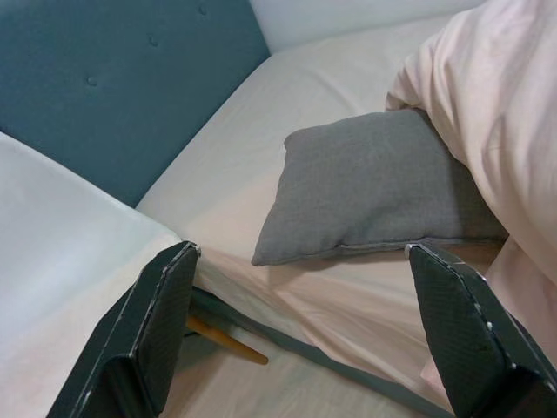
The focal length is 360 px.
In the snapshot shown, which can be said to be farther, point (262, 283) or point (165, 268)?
point (262, 283)

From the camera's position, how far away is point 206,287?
798mm

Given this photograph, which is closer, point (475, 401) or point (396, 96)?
point (475, 401)

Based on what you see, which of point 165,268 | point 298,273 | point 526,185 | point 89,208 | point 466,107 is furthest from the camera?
point 89,208

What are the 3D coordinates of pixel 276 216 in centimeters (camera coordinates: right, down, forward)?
(-0.7, 1.2, 53.8)

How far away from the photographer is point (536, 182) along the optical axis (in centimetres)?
24.4

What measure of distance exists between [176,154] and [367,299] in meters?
0.74

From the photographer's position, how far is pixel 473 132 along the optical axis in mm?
324

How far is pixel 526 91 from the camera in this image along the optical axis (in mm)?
281

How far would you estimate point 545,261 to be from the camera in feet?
0.84

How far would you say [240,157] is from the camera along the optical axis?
863 millimetres

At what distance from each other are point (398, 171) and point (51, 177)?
29.37 inches

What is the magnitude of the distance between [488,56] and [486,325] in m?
0.36

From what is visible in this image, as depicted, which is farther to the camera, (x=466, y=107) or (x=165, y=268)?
(x=466, y=107)

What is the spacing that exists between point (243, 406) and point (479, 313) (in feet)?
3.02

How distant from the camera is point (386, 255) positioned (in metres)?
0.48

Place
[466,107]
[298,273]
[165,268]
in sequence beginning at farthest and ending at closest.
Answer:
1. [298,273]
2. [466,107]
3. [165,268]

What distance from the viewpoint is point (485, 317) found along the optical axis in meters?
0.07

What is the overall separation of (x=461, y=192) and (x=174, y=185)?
71.1 cm

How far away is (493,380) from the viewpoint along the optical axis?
0.226ft

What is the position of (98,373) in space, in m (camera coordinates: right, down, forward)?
(-0.032, 0.029, 0.063)

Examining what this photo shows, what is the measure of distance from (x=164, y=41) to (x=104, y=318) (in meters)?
1.03

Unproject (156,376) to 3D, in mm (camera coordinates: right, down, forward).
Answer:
(-26, 36, 75)
